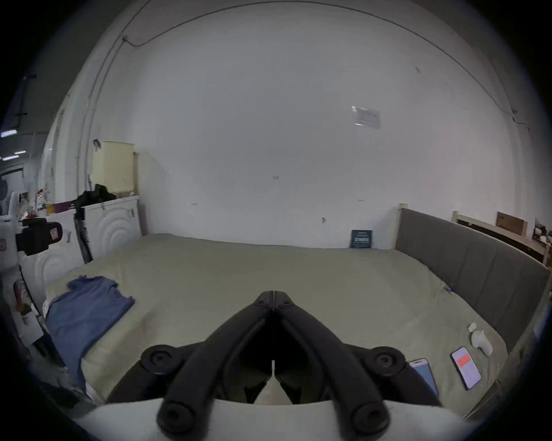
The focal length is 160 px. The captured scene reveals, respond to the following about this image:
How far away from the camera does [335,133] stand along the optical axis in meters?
1.001

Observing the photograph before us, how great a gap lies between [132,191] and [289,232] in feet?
4.941

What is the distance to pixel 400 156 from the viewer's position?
0.976 metres

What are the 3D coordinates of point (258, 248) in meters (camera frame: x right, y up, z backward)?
(-0.118, -0.184, -1.083)

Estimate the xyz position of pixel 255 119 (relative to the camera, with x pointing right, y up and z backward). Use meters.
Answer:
(-0.147, 0.729, -1.023)

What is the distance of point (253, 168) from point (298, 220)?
489 mm

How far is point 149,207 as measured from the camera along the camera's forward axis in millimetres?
1260

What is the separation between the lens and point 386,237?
111.8 cm

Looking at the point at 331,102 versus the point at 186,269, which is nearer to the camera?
the point at 186,269

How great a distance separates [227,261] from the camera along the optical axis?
862mm

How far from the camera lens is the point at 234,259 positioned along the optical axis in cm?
88.1

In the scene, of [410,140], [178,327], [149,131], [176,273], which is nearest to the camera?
[178,327]

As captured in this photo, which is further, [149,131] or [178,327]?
[149,131]

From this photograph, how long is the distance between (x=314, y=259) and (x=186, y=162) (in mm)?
1196

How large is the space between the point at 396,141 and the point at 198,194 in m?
1.631

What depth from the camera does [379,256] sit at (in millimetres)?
909

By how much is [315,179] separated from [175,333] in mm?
1122

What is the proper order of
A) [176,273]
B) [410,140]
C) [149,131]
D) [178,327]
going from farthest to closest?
[149,131] → [410,140] → [176,273] → [178,327]

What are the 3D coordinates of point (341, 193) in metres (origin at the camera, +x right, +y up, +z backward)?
(0.466, 0.197, -1.090)

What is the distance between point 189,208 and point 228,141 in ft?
2.001

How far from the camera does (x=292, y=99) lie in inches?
38.09

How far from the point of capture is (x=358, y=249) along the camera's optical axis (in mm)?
1093

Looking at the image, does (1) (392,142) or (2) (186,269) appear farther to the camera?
(1) (392,142)
